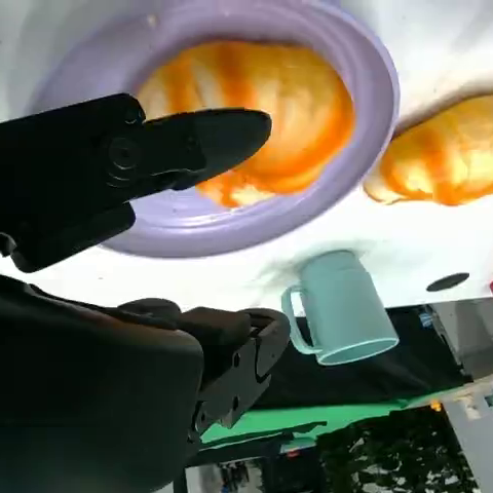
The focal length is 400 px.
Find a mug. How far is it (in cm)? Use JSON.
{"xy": [349, 324], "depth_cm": 36.7}
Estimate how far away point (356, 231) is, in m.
0.37
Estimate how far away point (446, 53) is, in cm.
21.4
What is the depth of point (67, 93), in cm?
18.1
